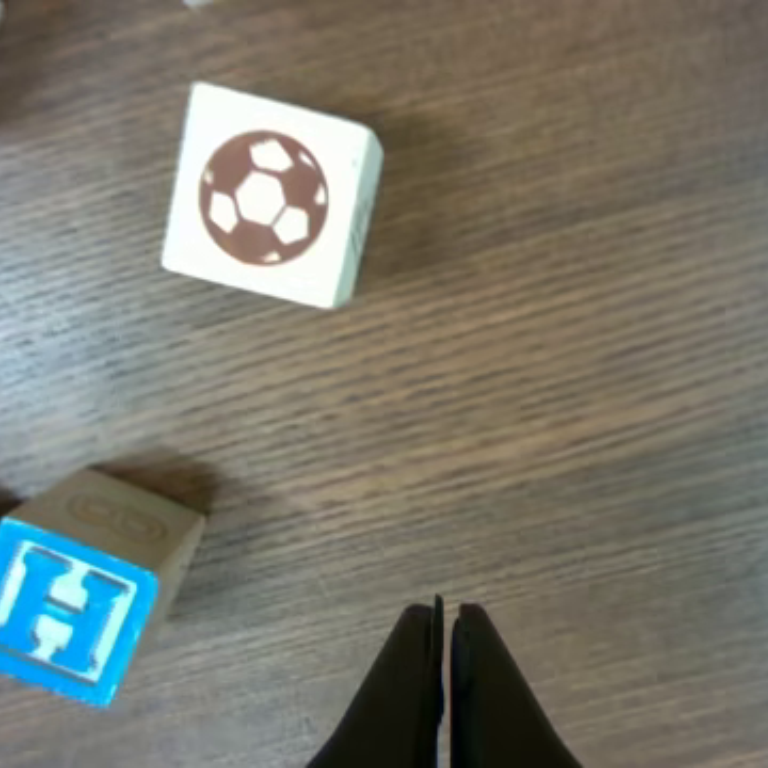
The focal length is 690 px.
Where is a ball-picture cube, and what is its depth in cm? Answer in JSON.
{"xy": [278, 163], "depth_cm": 11.0}
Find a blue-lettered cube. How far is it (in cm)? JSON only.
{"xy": [94, 545], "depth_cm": 12.4}
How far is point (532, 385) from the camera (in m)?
0.15
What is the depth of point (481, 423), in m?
0.15
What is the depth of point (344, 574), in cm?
15.6
